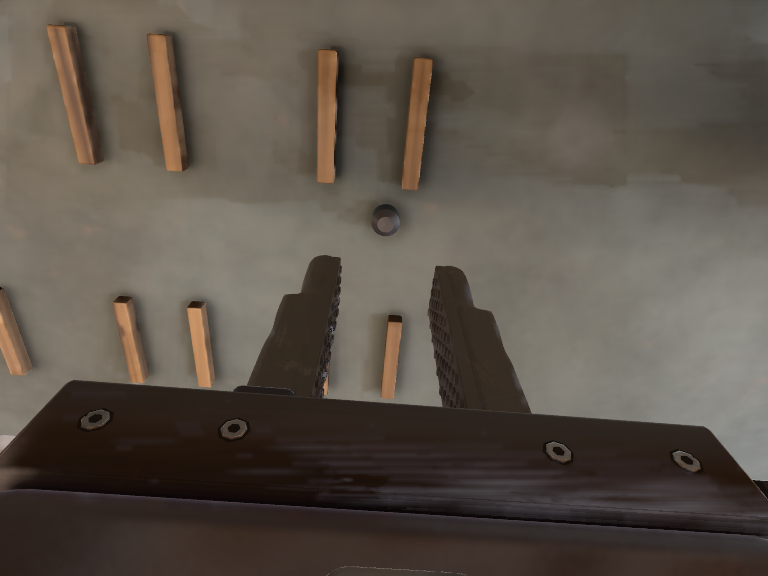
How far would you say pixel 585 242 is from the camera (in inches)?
9.22

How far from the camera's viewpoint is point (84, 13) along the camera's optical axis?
0.19 m

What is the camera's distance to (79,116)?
0.20 metres

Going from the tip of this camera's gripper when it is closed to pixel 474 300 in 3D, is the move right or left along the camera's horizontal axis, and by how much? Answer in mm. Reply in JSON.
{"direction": "right", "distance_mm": 50}

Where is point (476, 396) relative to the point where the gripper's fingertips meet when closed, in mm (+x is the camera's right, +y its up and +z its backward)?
(20, -25, 64)

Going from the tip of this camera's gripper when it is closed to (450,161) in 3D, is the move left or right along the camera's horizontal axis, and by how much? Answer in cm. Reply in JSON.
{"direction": "right", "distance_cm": 3.1}

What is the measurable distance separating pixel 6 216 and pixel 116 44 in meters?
0.11

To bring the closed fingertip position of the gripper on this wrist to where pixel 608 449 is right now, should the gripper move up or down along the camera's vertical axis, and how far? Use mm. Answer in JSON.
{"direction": "down", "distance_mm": 27}

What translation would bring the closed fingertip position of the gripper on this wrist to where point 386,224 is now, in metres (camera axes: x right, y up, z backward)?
(0.001, 0.030, -0.055)

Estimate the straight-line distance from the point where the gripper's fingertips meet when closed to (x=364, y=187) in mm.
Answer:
75

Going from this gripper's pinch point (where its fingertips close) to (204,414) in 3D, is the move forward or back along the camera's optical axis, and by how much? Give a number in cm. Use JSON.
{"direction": "back", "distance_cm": 9.3}

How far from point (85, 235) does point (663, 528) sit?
0.27 meters

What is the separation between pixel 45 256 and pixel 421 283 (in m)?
0.20

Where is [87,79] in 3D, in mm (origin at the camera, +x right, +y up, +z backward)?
(-131, 92, -199)

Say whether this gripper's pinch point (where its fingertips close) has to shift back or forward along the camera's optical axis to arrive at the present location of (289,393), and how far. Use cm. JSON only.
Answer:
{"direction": "back", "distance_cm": 7.3}

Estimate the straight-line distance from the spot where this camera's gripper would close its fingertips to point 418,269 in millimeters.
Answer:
81

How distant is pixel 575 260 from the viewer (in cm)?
23.9

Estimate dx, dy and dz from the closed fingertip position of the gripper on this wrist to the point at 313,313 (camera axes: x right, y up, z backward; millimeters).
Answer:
(-20, -8, 41)

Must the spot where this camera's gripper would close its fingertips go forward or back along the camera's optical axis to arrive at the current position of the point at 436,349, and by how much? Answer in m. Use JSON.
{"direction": "back", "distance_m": 0.021}

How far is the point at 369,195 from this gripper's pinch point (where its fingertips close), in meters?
0.07
